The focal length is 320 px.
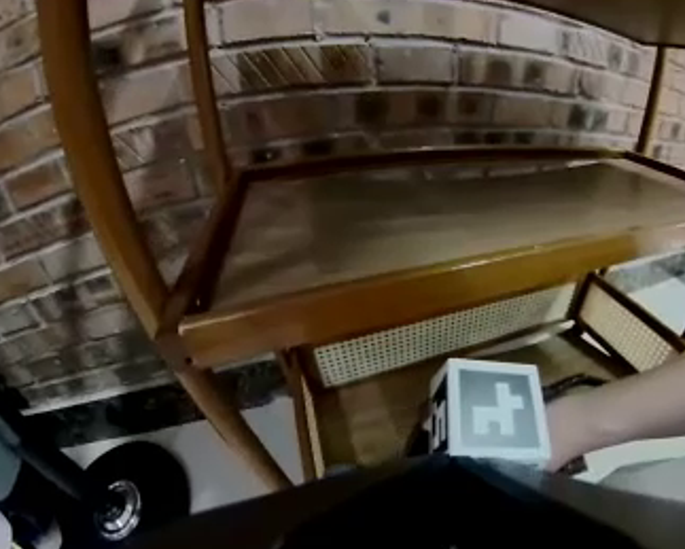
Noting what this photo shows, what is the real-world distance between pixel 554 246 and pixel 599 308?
59.4 centimetres

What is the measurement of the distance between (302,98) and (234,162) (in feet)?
0.404

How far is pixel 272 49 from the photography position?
0.376 meters

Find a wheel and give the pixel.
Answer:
[104,499]

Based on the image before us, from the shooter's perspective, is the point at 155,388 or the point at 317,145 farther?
the point at 155,388

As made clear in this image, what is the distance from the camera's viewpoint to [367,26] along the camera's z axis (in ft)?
1.218

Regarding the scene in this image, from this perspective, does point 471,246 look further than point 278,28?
No

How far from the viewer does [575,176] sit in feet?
1.167

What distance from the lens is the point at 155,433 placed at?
647 millimetres

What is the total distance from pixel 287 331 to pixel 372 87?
0.398m

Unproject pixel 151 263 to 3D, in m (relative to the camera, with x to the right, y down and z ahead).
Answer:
(-0.091, -0.006, 0.152)

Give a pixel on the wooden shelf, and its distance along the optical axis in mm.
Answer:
(454, 219), 245 mm

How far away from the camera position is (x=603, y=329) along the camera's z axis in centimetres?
54.0

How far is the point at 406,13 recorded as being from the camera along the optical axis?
0.364m

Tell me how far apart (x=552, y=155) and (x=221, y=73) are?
0.482 meters

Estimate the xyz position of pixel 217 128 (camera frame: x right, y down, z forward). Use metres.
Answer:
(-0.134, -0.150, 0.329)

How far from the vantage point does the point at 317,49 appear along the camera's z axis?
1.253 feet

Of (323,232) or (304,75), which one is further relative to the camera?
(304,75)

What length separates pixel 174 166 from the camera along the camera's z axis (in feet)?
1.410
